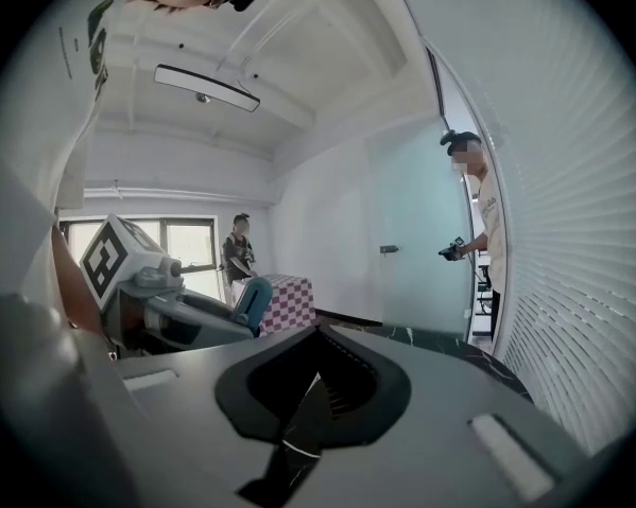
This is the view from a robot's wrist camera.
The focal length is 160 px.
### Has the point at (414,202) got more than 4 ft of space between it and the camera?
yes

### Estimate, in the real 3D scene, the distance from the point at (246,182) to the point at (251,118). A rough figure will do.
4 ft

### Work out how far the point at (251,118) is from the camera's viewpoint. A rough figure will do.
7 ft

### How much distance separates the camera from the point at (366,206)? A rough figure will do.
6 ft

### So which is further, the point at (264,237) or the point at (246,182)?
the point at (264,237)

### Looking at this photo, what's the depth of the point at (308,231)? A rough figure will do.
8 ft

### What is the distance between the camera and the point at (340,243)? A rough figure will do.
7 ft

